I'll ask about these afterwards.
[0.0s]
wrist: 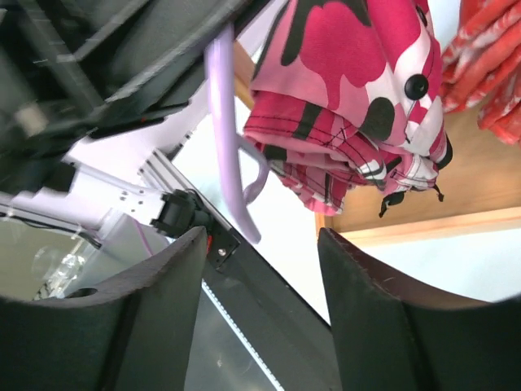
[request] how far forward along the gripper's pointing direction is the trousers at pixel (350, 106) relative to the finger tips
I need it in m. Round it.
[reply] 0.09 meters
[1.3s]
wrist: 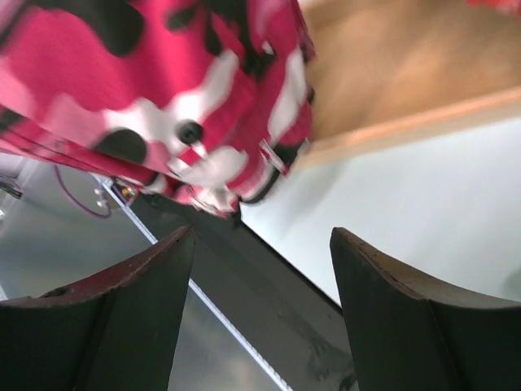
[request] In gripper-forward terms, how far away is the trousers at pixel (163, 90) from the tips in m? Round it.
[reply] 0.09 meters
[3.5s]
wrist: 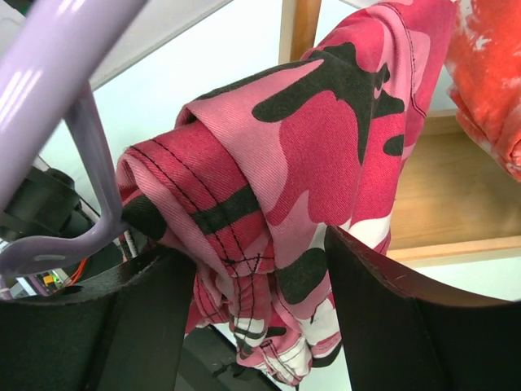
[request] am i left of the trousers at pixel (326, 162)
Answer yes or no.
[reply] Yes
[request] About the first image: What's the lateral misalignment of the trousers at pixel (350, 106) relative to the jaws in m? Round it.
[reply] 0.06 meters to the right
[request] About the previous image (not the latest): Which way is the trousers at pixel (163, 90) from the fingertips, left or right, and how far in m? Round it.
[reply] 0.06 meters to the left
